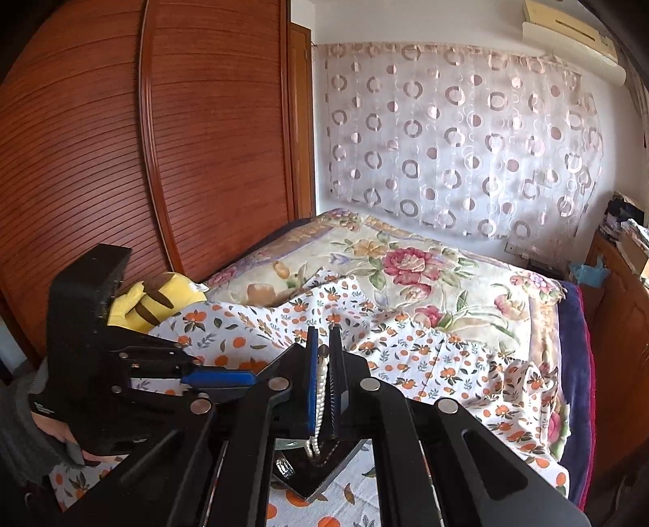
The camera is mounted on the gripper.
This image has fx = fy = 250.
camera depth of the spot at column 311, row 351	10.1 cm
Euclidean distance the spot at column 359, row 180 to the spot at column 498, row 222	120.0 cm
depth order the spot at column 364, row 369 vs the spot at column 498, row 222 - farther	the spot at column 498, row 222
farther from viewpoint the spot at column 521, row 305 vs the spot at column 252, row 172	the spot at column 252, row 172
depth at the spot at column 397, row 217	199.0 cm
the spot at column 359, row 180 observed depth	202.3 cm
